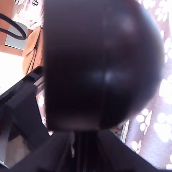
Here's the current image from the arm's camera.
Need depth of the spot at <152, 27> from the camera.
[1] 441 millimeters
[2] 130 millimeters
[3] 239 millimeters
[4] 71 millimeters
[4]
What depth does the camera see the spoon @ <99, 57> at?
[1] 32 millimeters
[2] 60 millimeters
[2]
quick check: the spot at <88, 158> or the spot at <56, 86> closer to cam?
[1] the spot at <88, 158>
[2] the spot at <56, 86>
[2]
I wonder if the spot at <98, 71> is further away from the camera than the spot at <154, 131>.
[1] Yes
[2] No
[2]
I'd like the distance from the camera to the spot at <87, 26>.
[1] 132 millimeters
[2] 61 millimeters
[2]
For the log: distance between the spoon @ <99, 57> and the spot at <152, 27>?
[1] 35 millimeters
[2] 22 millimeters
[2]
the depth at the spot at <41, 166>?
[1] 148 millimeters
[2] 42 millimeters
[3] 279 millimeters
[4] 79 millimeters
[4]
